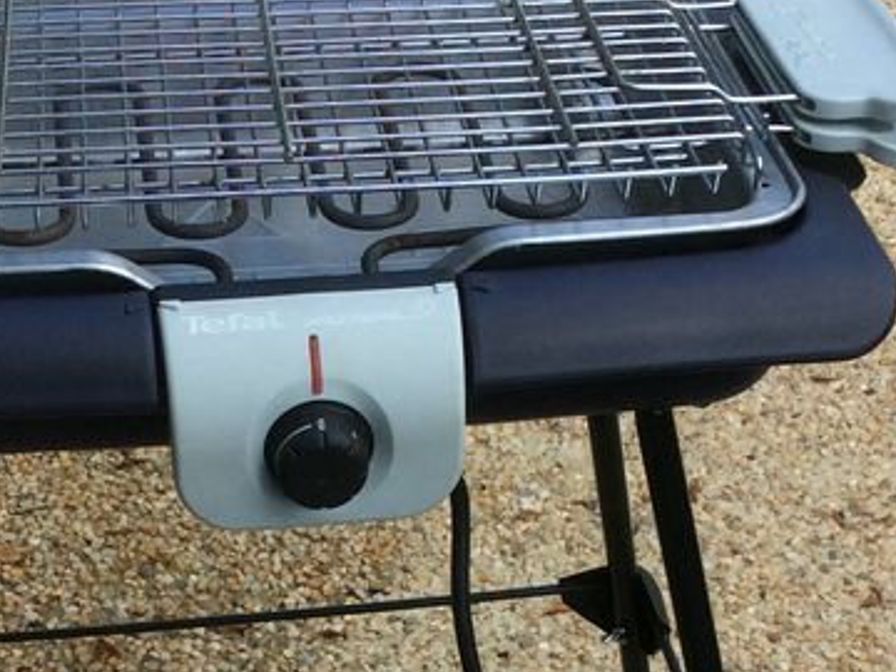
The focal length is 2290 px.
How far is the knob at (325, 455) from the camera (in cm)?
97.5
